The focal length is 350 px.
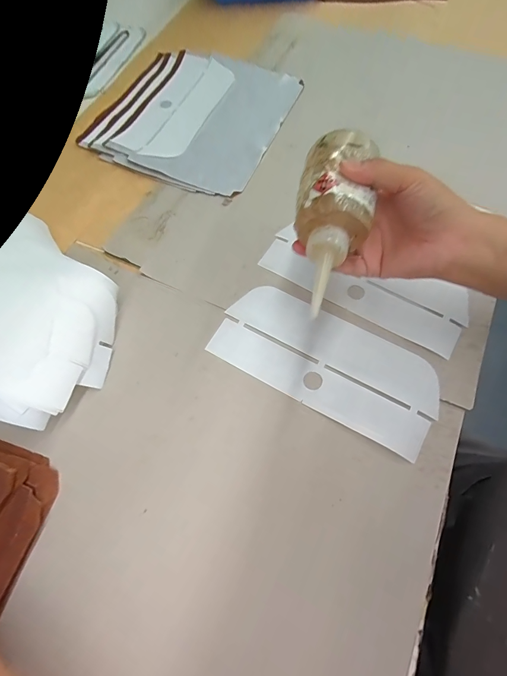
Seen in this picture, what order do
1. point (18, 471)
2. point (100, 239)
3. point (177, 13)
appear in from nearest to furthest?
1. point (18, 471)
2. point (100, 239)
3. point (177, 13)

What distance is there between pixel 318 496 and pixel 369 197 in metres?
0.247

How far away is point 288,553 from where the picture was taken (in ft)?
0.944

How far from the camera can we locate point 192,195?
44.1 centimetres

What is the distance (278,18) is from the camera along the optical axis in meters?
0.588

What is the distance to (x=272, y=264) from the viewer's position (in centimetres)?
38.9

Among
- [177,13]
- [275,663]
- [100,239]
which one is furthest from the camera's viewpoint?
[177,13]

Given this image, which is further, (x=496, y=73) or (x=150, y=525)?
(x=496, y=73)

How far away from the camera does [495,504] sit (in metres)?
0.262

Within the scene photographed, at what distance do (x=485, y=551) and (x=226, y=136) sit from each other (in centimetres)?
52.5

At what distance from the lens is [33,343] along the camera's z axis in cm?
30.7

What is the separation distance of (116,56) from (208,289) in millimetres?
462

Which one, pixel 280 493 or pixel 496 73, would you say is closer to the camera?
pixel 280 493

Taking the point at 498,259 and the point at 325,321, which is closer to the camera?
the point at 498,259

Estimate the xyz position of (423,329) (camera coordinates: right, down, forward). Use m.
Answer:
(0.173, -0.009, 0.354)

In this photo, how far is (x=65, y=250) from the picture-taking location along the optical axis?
0.412 meters

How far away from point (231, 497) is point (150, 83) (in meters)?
0.590

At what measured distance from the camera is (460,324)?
1.159 feet

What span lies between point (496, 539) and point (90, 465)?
32.1 centimetres

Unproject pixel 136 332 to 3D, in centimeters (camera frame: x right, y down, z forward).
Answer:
(-12.3, -0.6, 36.3)

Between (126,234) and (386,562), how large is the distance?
1.386 ft

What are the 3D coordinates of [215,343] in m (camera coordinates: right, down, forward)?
(-0.039, 0.006, 0.355)

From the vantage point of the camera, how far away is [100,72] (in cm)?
53.6
